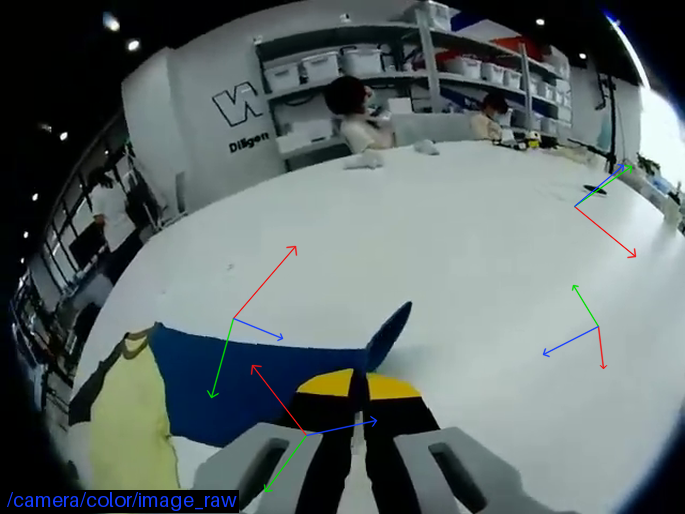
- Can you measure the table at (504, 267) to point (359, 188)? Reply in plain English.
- Looks like 0.389m.
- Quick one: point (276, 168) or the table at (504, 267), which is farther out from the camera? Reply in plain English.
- That would be point (276, 168).
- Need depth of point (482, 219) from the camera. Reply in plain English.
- 0.335m from the camera.
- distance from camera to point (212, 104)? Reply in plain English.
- Maybe 1.537m.
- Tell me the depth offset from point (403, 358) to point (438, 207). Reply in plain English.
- By about 0.194m.
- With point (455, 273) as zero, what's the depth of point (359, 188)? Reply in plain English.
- Point (359, 188) is farther by 0.272m.
